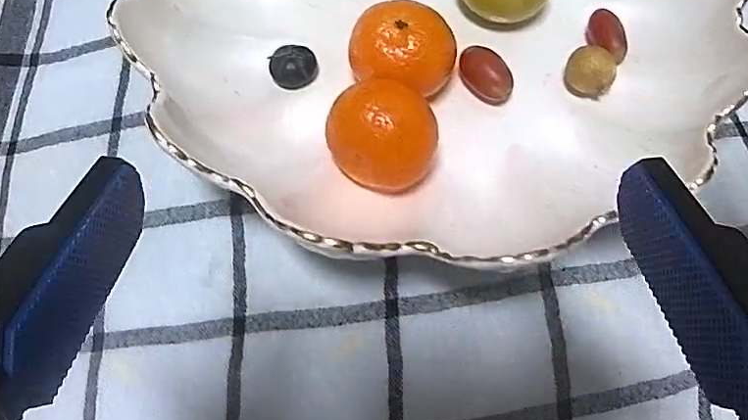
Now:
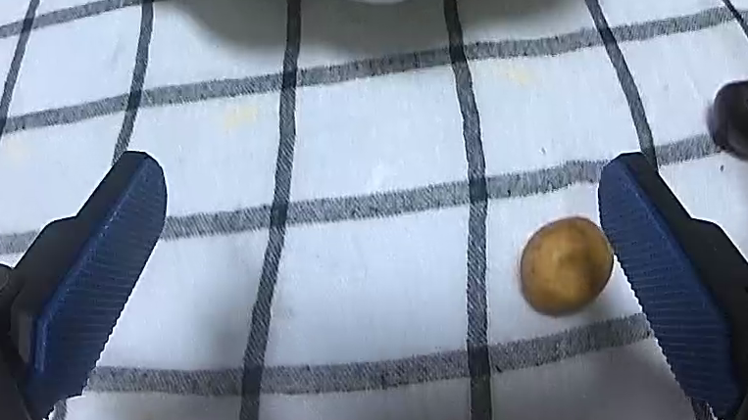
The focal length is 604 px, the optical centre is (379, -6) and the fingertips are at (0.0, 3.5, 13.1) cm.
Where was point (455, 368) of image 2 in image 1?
out of view
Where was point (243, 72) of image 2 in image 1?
[346, 300]
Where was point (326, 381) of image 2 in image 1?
out of view
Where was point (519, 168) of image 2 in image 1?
[598, 389]
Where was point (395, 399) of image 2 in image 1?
out of view
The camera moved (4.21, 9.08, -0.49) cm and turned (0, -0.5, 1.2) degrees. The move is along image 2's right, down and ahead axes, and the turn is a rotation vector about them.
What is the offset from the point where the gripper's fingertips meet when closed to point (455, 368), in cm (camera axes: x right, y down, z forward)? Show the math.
Same point in image 1: out of view, so can't triangulate
Depth ≈ 14.2 cm
Right of the camera ≈ 2.1 cm
Down from the camera ≈ 10.3 cm
Offset = (right, down, depth) − fingertips = (2.1, 10.3, 14.2) − (0.0, 3.5, 13.1) = (2.1, 6.8, 1.1) cm
Between the fingers? no
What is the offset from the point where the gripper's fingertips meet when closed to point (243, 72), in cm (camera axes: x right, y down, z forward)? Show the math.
Same point in image 1: (346, 300)
Lens distortion: too large to triangulate
Depth ≈ 21.9 cm
Right of the camera ≈ -5.1 cm
Down from the camera ≈ 2.9 cm
Offset = (right, down, depth) − fingertips = (-5.1, 2.9, 21.9) − (0.0, 3.5, 13.1) = (-5.1, -0.6, 8.8) cm
Between the fingers? no
